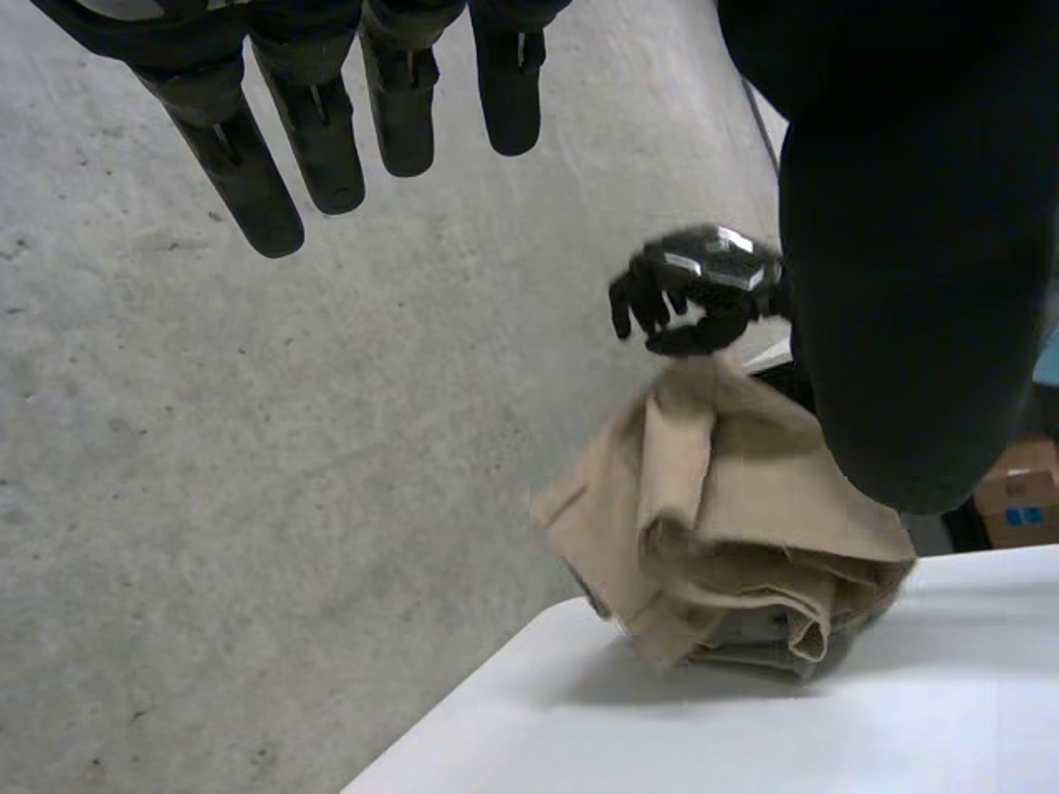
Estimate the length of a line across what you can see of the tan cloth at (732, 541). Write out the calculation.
Actual size ≈ 24.1 cm
Endpoints: (611, 420), (830, 639)
Apparent size = √((830 - 611)² + (639 - 420)²) = 310 px
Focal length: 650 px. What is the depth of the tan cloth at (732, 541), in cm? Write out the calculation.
Distance from the camera = focal length × actual size / apparent size = 650 × 24.1 / 310 = 50.5 cm
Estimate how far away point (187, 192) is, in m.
0.680
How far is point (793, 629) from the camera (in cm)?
50.8
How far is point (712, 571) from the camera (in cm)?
51.2
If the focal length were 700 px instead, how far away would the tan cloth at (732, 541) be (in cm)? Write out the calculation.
Distance from the camera = focal length × actual size / apparent size = 700 × 24.1 / 310 = 54.4 cm
